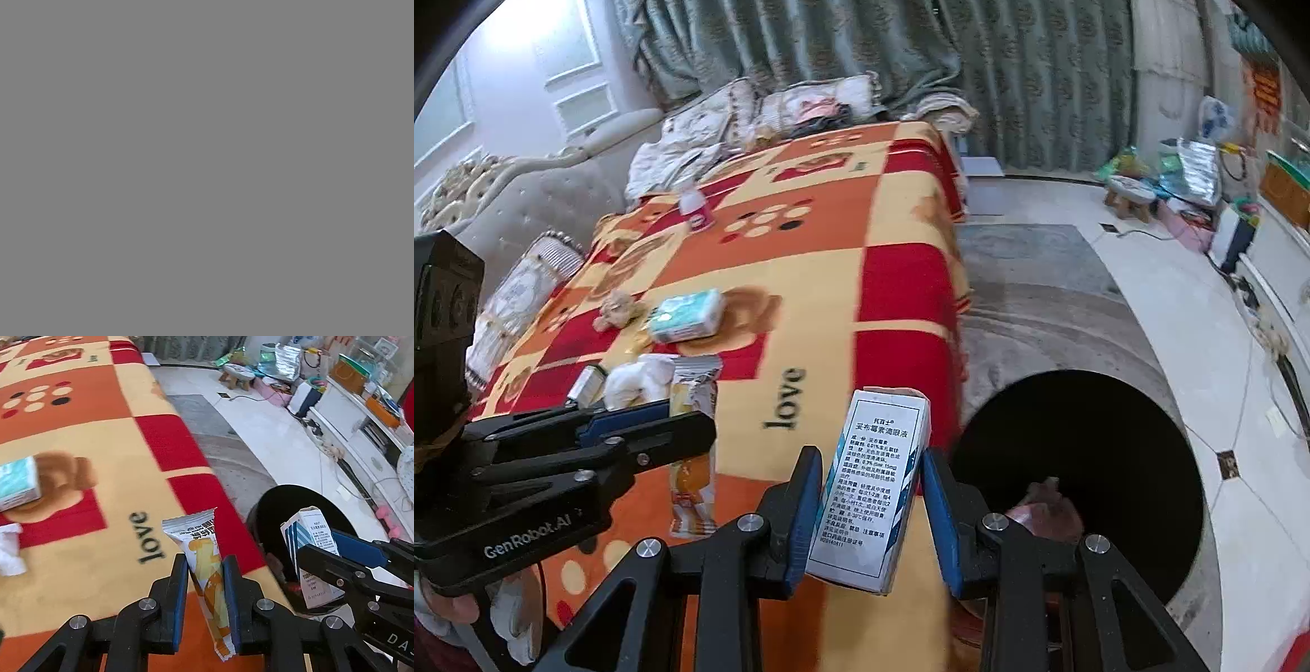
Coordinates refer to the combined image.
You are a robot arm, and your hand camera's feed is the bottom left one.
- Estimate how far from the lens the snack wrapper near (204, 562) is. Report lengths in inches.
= 4.1
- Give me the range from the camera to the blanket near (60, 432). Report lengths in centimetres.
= 25.9
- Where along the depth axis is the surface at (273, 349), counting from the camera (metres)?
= 1.557
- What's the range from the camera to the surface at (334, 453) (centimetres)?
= 140.7
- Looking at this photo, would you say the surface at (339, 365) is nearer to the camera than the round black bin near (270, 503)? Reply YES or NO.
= NO
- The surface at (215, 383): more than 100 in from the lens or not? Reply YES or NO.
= NO
